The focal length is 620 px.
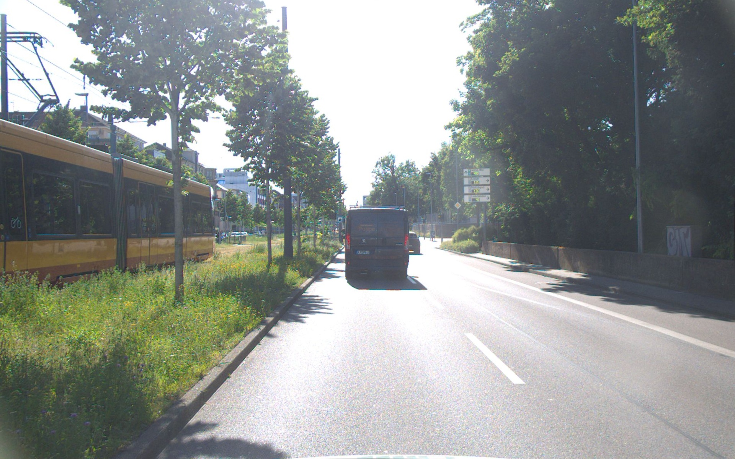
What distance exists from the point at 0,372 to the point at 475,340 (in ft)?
19.1

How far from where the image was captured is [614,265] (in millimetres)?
18625

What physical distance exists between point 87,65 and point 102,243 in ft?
21.4

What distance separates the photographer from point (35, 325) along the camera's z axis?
862 centimetres

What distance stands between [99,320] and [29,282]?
278cm

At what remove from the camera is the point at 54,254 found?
12608 mm

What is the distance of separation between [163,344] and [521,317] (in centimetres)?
649

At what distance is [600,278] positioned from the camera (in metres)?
18.5

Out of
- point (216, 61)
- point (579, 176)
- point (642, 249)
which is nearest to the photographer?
point (216, 61)

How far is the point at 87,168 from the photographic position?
1438cm

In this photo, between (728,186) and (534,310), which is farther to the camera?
(728,186)

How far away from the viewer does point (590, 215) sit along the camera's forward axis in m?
24.9

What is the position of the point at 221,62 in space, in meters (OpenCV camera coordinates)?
(-2.51, -2.56, 10.18)

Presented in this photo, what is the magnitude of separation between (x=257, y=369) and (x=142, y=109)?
482cm

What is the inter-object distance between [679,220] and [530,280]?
481 cm

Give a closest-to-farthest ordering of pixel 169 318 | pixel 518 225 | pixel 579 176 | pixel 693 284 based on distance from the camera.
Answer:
pixel 169 318 < pixel 693 284 < pixel 579 176 < pixel 518 225

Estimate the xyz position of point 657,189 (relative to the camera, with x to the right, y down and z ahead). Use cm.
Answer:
(824, -99, 1791)

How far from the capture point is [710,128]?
13.8 m

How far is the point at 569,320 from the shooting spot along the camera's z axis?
10.6 m

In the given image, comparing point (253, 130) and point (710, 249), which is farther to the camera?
point (253, 130)

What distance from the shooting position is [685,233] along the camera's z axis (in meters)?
16.6

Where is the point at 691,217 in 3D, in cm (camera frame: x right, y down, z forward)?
(913, -22, 1772)

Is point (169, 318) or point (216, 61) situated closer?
point (169, 318)
